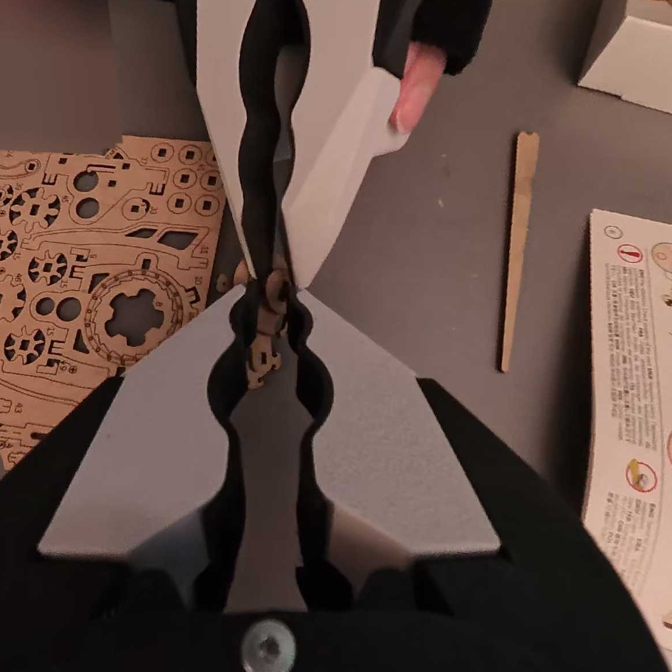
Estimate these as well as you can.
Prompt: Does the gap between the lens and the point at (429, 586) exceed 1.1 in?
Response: yes

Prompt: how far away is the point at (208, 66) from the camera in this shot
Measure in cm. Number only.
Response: 13.6

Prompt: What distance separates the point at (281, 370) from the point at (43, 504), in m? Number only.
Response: 0.113

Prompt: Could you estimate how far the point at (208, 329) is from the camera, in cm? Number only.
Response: 10.8

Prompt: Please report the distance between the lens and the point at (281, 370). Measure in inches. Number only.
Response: 6.9

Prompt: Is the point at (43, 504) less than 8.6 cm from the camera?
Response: yes

